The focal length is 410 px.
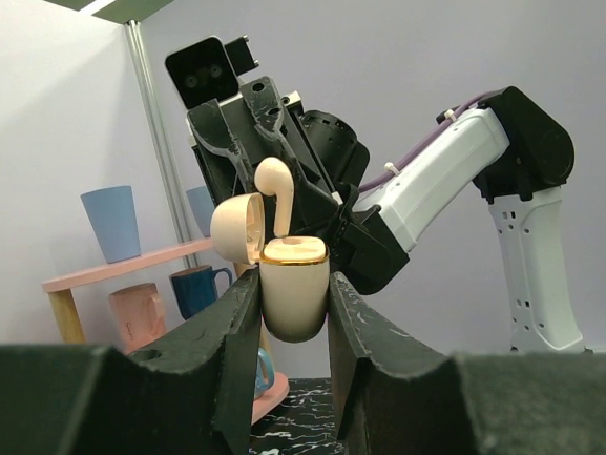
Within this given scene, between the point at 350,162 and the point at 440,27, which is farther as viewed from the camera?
the point at 440,27

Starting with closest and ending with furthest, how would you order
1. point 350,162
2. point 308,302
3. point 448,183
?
1. point 308,302
2. point 350,162
3. point 448,183

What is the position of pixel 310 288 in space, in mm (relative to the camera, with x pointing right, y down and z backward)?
(2, 18, -124)

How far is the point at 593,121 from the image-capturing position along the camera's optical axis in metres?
0.693

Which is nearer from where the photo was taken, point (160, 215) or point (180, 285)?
point (180, 285)

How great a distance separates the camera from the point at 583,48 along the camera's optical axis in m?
0.683

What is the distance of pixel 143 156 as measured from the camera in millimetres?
1007

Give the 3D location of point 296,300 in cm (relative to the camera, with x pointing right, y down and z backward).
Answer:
(-0.2, 2.2, -12.3)

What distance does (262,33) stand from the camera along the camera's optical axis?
90.2 cm

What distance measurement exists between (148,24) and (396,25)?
624 mm

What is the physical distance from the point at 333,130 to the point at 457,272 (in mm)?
586

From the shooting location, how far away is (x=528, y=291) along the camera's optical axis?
18.20 inches

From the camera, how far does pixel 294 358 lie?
991 mm

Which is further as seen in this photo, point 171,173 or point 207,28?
point 171,173

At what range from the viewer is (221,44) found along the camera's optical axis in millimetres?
275

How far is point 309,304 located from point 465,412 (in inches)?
3.64

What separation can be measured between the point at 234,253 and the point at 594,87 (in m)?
0.795

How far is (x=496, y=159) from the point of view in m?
0.425

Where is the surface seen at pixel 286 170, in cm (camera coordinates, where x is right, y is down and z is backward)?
(-0.7, -2.2, -16.0)

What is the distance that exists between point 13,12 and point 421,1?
0.775 meters

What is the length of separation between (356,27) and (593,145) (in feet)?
1.591

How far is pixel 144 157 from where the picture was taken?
3.312 feet

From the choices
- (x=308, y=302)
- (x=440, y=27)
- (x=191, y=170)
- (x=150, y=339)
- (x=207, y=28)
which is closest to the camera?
(x=308, y=302)
